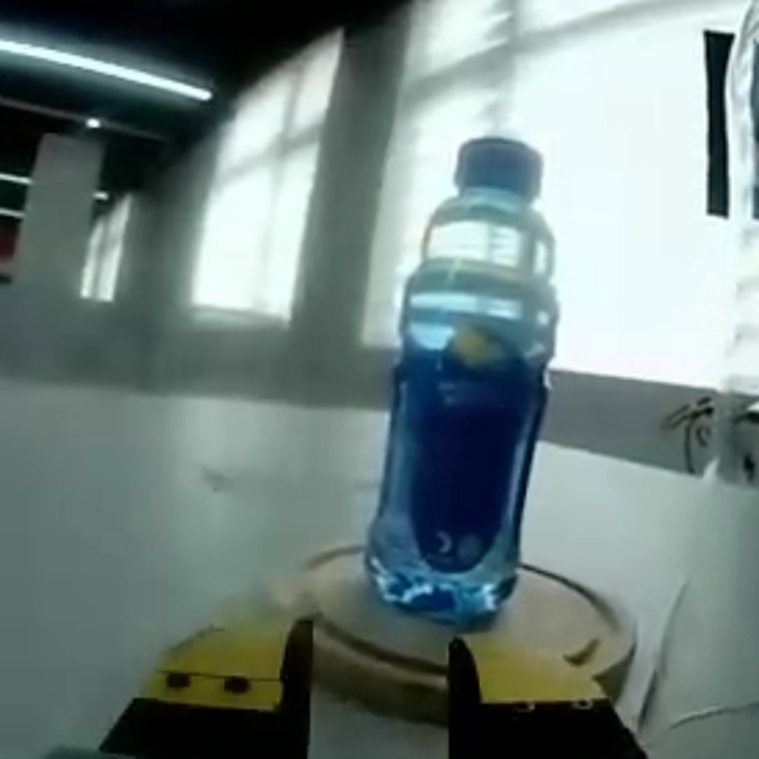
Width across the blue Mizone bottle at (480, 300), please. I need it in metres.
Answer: ~0.062 metres
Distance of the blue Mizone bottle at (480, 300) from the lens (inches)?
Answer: ~8.9 inches
